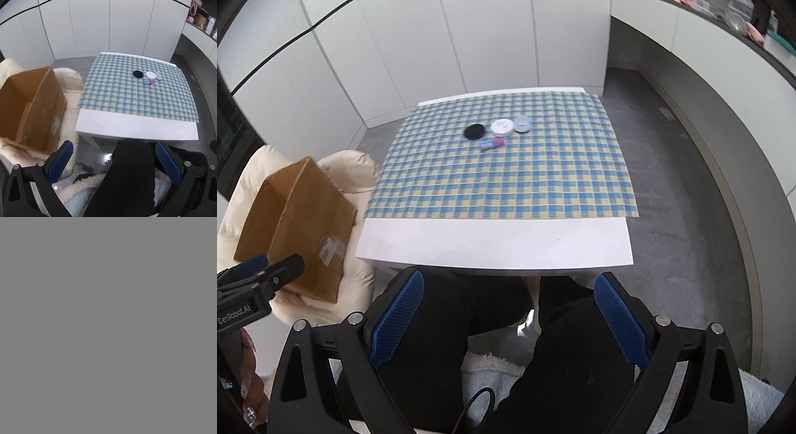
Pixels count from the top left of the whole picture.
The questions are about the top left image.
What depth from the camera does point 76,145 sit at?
15.88 inches

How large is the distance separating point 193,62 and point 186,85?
1.444 m

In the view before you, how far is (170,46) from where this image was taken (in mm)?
1003

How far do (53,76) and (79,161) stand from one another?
0.664 m

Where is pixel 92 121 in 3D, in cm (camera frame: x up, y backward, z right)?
(-4.9, -38.0, -5.9)

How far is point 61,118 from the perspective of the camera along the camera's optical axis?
1.390 feet

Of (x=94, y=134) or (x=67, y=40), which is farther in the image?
(x=67, y=40)

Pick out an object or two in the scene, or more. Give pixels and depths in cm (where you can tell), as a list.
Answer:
- cream chair (71, 78): 45.5 cm
- checked table (131, 120): 38.1 cm
- grey lid (158, 76): 49.3 cm
- cardboard box (23, 108)
- small pink-and-blue tube (148, 82): 45.8 cm

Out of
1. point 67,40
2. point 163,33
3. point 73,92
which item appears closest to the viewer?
point 73,92

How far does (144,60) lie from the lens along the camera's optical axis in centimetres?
57.7

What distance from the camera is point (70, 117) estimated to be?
1.471 feet

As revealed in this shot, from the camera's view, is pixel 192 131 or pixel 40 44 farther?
pixel 40 44

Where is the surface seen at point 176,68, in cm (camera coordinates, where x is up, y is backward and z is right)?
(29.0, -56.3, 46.8)

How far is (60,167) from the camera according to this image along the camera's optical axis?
74mm

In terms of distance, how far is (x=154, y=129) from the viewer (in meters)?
0.361

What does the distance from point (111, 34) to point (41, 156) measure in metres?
1.353

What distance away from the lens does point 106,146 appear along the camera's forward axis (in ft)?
2.552

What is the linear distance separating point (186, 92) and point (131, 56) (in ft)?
1.321
